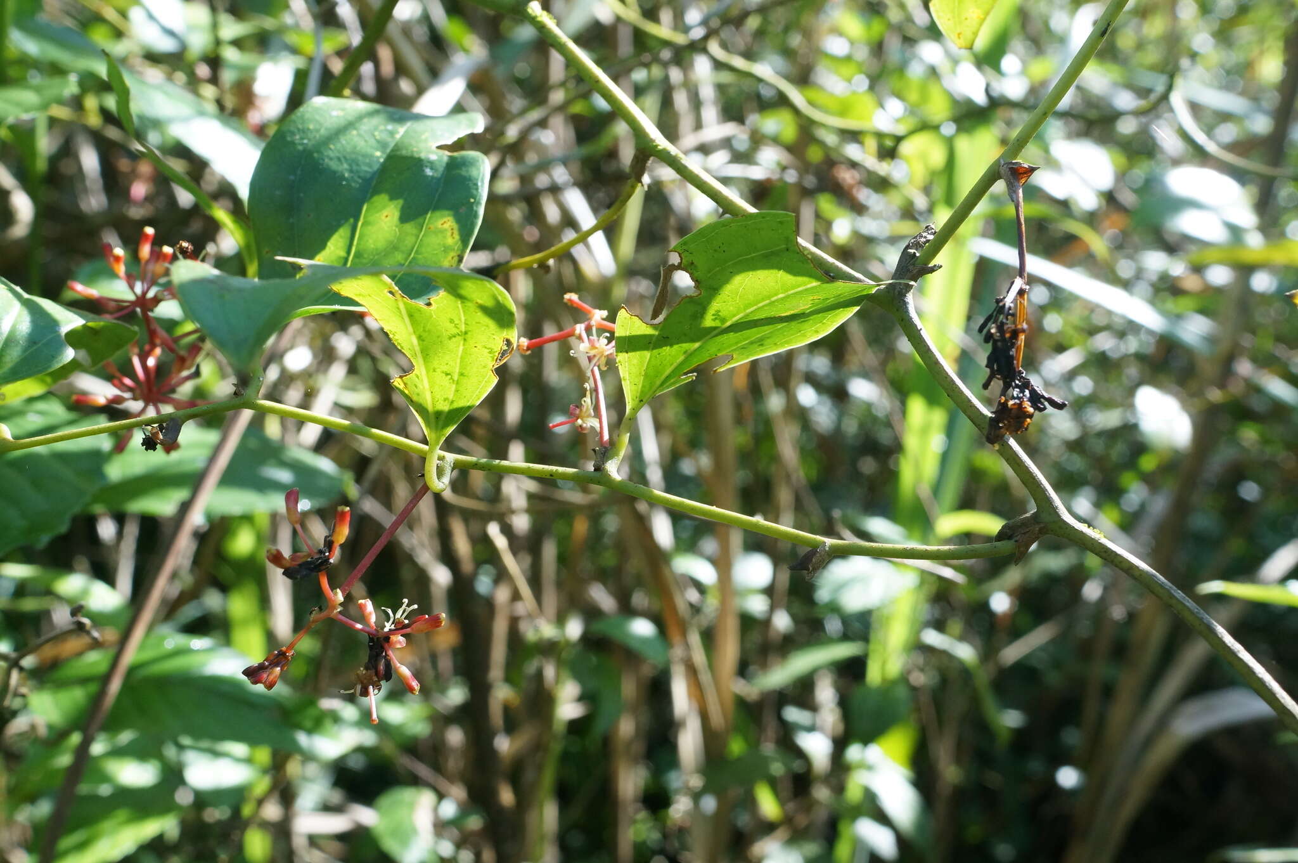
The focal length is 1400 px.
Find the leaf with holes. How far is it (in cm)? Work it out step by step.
Pixel: (734, 307)
Edge pixels: (619, 366), (814, 265)
Apparent size = √((814 − 619)² + (366 − 265)²) = 220 px
Real size ≈ 3.9 cm
Depth = focal length × real size ÷ apparent size = 1400 × 3.9 ÷ 220 = 24.8 cm
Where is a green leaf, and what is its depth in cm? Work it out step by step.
Pixel: (168, 694)
Edge pixels: (40, 681), (279, 707)
Apparent size = √((279 − 40)² + (707 − 681)²) = 240 px
Real size ≈ 6.6 cm
Depth = focal length × real size ÷ apparent size = 1400 × 6.6 ÷ 240 = 38.5 cm
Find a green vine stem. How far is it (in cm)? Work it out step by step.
Pixel: (655, 493)
Edge pixels: (250, 405), (1013, 550)
Apparent size = √((1013 − 250)² + (550 − 405)²) = 777 px
Real size ≈ 13.2 cm
Depth = focal length × real size ÷ apparent size = 1400 × 13.2 ÷ 777 = 23.8 cm
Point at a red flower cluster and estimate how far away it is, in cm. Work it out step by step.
Pixel: (334, 607)
Edge pixels: (284, 496), (378, 719)
Apparent size = √((378 − 284)² + (719 − 496)²) = 242 px
Real size ≈ 4.3 cm
Depth = focal length × real size ÷ apparent size = 1400 × 4.3 ÷ 242 = 24.9 cm
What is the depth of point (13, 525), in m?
0.317
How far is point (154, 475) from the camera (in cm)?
40.2
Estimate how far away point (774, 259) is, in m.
0.242
